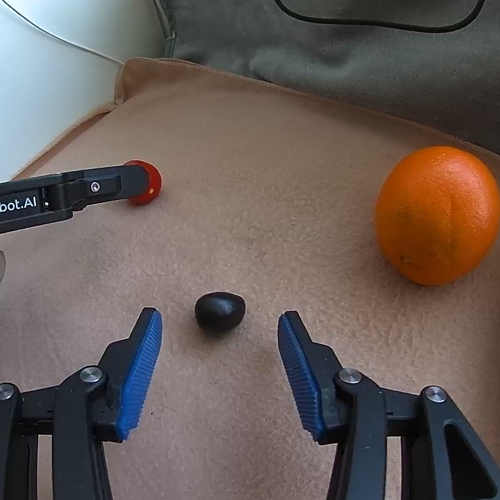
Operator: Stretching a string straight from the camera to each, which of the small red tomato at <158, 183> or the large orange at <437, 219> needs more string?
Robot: the small red tomato
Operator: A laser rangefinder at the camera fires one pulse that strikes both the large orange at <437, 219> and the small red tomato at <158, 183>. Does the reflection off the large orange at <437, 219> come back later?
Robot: no
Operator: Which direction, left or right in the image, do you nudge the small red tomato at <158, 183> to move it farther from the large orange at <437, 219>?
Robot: left
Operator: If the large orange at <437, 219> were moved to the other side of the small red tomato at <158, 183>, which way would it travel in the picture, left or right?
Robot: left
